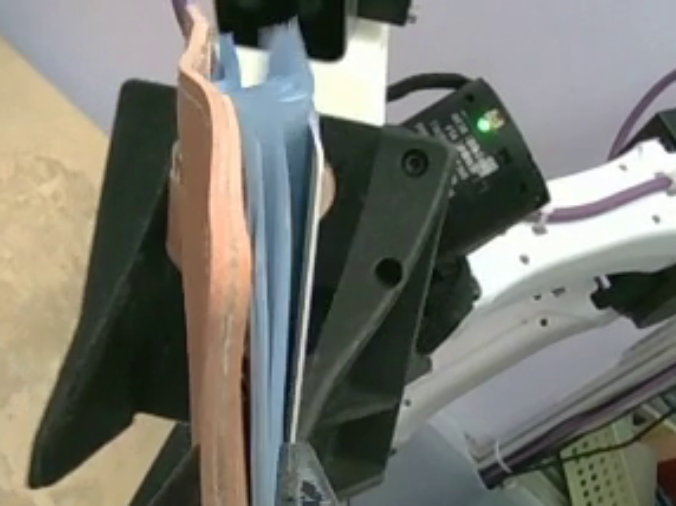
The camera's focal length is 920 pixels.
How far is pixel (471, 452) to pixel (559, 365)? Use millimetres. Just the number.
146
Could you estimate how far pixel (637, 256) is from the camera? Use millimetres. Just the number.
518
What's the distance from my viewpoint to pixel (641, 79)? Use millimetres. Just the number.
813
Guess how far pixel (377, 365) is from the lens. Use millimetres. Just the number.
267
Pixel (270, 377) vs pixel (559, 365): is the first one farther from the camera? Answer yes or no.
no
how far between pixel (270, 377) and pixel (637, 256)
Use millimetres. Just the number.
448
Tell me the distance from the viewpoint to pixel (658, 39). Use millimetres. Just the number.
793
